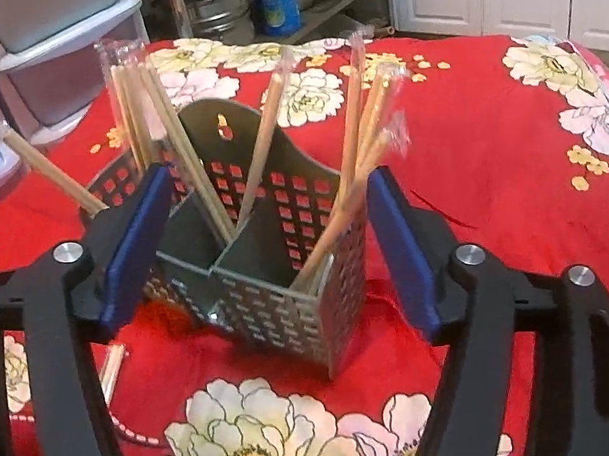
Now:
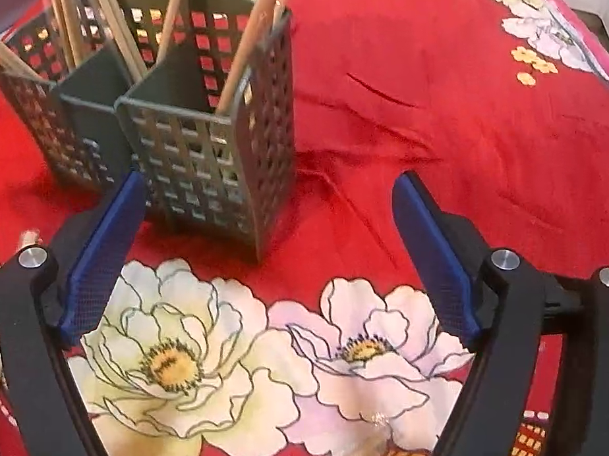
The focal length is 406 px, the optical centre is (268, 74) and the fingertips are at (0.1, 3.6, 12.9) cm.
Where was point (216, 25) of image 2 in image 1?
[294, 185]
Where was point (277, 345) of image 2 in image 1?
[343, 449]
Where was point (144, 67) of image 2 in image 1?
[228, 220]
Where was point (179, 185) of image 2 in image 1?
[263, 324]
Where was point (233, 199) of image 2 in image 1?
[312, 339]
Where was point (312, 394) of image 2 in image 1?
out of view
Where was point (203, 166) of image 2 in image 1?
[287, 318]
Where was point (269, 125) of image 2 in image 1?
[345, 279]
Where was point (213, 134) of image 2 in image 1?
[299, 304]
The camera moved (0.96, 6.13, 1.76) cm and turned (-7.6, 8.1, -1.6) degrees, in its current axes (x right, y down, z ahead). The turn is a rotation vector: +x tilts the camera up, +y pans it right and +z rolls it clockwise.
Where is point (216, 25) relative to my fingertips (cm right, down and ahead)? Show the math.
Same point in image 1: (294, 185)
Lens distortion: small
Without the rotation = (294, 185) rotated by (7.6, -8.1, 1.6) degrees = (234, 129)
Parallax in y = 129 - 25 = 104 px
Pixels from centre = 129 - 74 = 55 px
Depth = (focal length * move down - pixels from centre * move ahead) / parallax = (406 * 6.13 - 55 * 1.76) / 104 = (2488.78 - 96.8) / 104 = 2391.98 / 104 = 23.0 cm
Right of the camera = (x - centre x) * depth / focal length = (216 - 268) * 23.0 / 406 = -2.9 cm
Down from the camera = (y - centre y) * depth / focal length = (25 - 74) * 23.0 / 406 = -2.8 cm
Offset = (right, down, depth) - fingertips = (-2.9, -2.8, 23.0) - (0.1, 3.6, 12.9) = (-3.0, -6.4, 10.1) cm
Would closing now pinch that exact spot? no
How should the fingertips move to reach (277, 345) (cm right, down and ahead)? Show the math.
Same point in image 1: (343, 449)
Lens distortion: too large to triangulate
Depth by eye: about 16.8 cm
Right of the camera: about 0.4 cm
Down from the camera: about 13.4 cm
Offset = (right, down, depth) - fingertips = (0.4, 13.4, 16.8) - (0.1, 3.6, 12.9) = (0.3, 9.8, 3.9) cm
Would closing now pinch that exact spot? no
